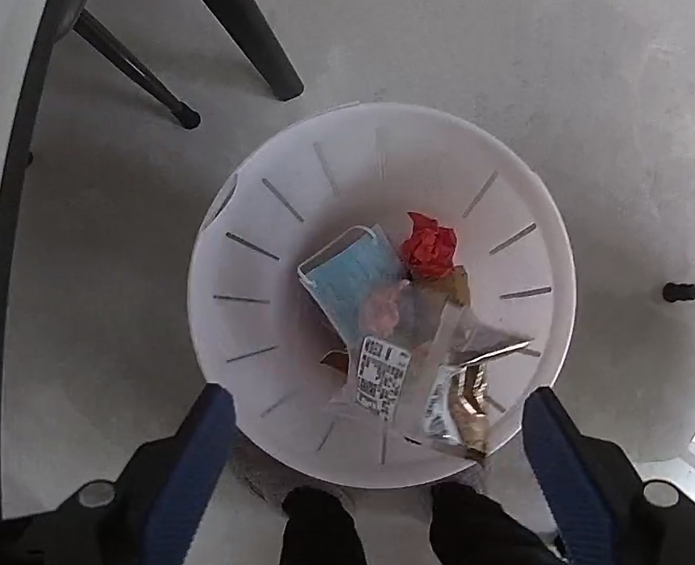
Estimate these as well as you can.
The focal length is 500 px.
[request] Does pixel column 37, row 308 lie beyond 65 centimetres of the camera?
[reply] Yep
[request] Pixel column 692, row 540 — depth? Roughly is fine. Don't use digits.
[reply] Six centimetres
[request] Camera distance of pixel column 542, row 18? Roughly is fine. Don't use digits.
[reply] Eighty-four centimetres
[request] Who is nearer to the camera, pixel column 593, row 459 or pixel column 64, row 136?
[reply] Pixel column 593, row 459
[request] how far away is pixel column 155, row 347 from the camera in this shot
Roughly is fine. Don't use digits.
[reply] Eighty-seven centimetres
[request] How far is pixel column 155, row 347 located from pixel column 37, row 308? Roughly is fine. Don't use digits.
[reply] Thirty centimetres
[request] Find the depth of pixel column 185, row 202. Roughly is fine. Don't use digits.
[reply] Eighty-eight centimetres
